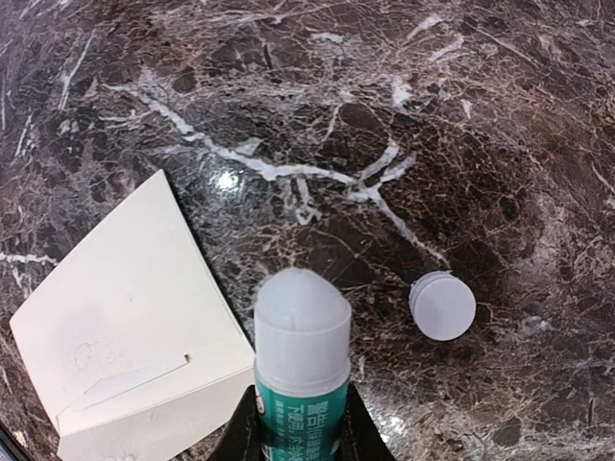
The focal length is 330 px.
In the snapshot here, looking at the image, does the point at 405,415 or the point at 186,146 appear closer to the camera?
the point at 405,415

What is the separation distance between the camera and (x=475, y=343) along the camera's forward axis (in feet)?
0.403

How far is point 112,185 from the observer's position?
17.3 centimetres

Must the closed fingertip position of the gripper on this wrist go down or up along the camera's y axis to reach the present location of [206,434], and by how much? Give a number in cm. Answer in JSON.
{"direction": "down", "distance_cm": 5.9}

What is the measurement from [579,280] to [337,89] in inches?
5.66

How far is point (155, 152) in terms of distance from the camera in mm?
166

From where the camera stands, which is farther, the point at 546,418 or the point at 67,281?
the point at 67,281

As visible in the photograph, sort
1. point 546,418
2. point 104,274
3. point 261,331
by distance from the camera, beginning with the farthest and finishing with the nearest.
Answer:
1. point 104,274
2. point 546,418
3. point 261,331

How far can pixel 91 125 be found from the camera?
0.595ft

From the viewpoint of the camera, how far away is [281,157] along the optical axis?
0.147m

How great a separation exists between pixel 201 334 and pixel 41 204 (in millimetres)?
165

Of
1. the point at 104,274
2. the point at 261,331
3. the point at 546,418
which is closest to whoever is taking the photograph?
the point at 261,331

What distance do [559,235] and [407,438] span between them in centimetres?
11.6

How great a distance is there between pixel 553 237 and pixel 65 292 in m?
0.277

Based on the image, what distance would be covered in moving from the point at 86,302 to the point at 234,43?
0.176 m

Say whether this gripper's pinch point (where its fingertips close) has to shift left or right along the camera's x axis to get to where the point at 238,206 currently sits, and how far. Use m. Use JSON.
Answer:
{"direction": "left", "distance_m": 0.028}

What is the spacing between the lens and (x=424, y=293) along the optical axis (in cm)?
10.9

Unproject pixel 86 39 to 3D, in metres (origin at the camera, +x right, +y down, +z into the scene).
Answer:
(-0.166, -0.150, 0.191)

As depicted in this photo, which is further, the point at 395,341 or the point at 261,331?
the point at 395,341

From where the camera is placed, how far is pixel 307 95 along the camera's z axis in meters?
0.145

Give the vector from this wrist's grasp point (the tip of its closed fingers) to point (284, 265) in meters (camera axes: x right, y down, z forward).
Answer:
(-0.006, -0.037, 0.052)

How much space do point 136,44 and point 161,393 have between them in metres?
0.217

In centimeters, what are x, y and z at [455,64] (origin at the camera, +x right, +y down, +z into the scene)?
(7.3, -7.7, 12.8)

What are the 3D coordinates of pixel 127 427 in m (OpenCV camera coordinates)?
(-0.110, 0.127, 0.167)

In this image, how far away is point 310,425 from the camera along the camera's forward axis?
0.069 meters

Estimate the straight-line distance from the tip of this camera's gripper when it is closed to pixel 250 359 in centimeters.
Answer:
5.9

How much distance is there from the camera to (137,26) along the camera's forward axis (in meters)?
0.177
